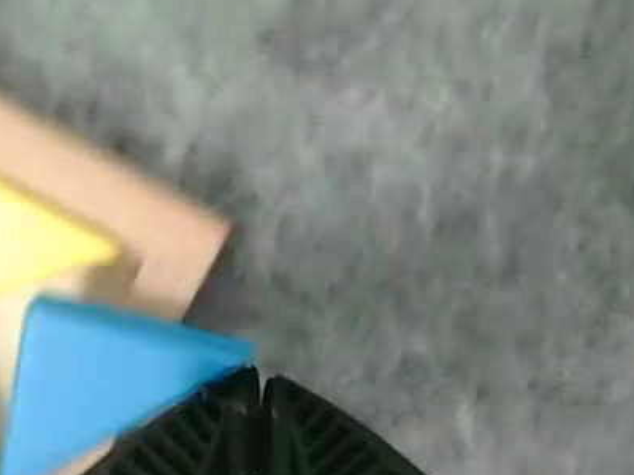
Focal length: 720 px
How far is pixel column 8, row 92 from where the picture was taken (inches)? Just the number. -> 4.5
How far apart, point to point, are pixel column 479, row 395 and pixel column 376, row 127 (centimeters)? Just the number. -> 5.2
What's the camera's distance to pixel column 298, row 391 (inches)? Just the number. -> 4.6
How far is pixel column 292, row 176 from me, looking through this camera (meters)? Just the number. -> 0.119
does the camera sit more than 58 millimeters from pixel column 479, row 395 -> yes
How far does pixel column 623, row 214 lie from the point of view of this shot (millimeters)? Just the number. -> 123
